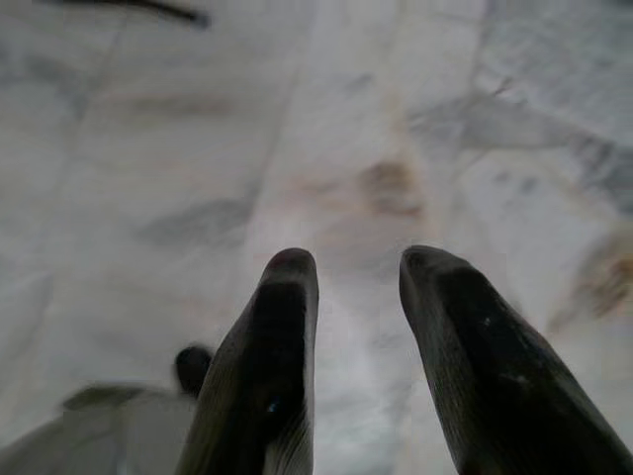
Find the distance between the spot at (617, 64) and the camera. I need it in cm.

Approx. 83.1 cm.

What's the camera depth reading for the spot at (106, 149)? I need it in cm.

Approx. 78.3 cm.

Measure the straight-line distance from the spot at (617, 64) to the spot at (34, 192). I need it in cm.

Approx. 120.7 cm.

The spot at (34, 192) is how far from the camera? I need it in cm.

Approx. 76.5 cm.

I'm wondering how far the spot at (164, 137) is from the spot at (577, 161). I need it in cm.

Approx. 82.0 cm.

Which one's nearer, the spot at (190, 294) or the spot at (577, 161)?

The spot at (190, 294).

